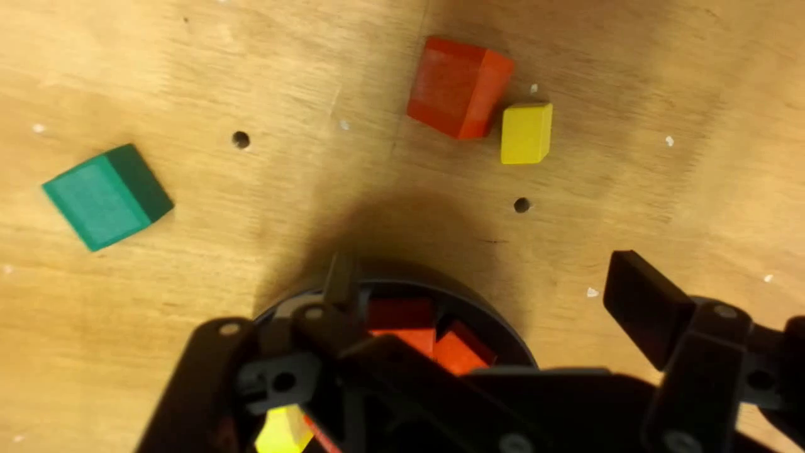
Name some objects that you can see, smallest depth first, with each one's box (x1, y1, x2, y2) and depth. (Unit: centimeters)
1. red block: [408, 36, 514, 139]; 21.0 cm
2. green block: [43, 144, 174, 251]; 22.6 cm
3. yellow block: [501, 103, 553, 164]; 23.0 cm
4. red block: [434, 321, 496, 376]; 25.4 cm

